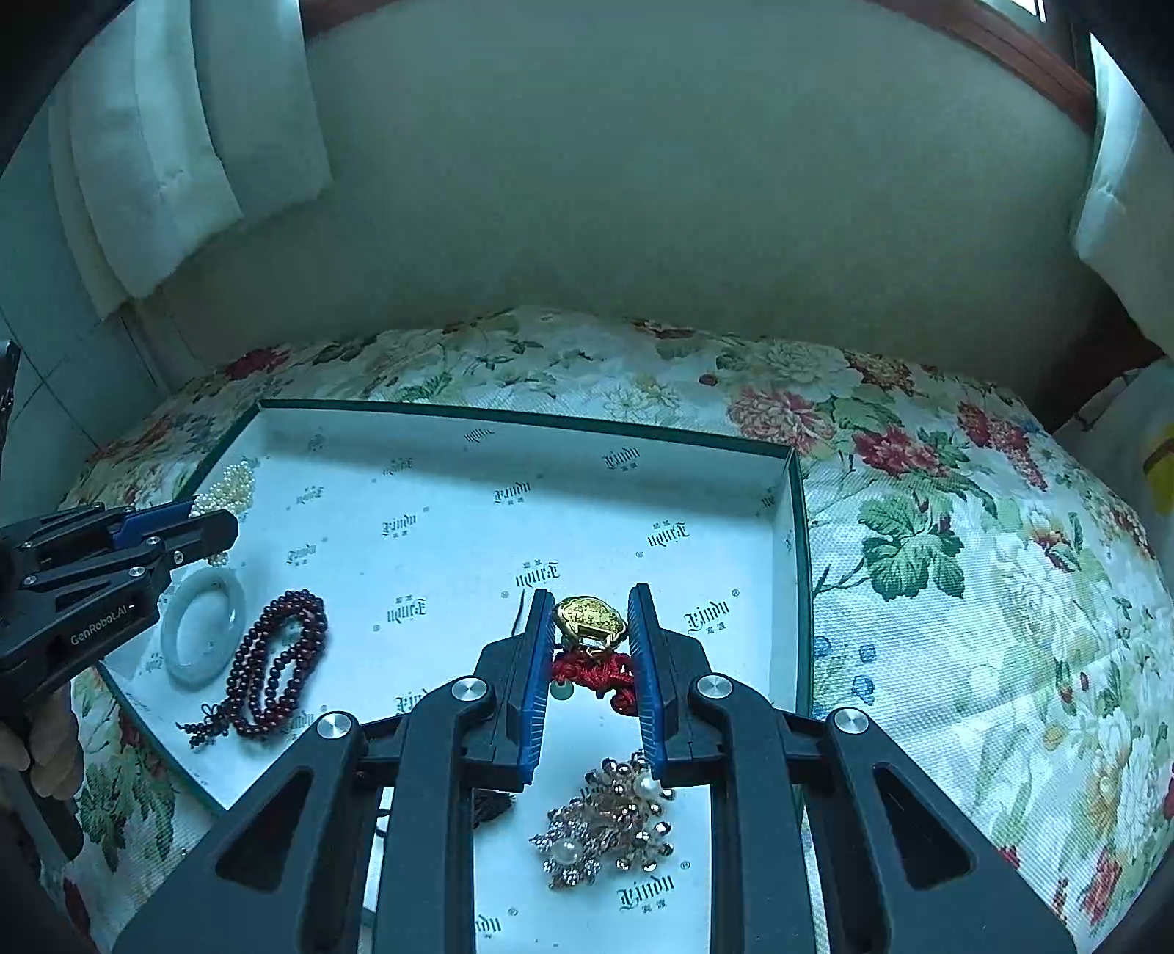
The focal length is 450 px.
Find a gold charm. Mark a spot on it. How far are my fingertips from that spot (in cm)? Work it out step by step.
Where the fingertips would meet: pixel (596, 615), depth ≈ 12.9 cm
Gold charm: pixel (588, 624), depth ≈ 11.7 cm
Forward = object depth − fingertip depth = 11.7 − 12.9 = -1.2 cm
Right of the fingertips ≈ -0.2 cm
Down from the fingertips ≈ -0.1 cm
Total distance = √(forward² + right² + down²) = √((-1.2)² + (-0.2)² + (-0.1)²) = 1.2 cm
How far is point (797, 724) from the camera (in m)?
0.070
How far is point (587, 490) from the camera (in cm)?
21.9
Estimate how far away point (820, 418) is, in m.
0.280
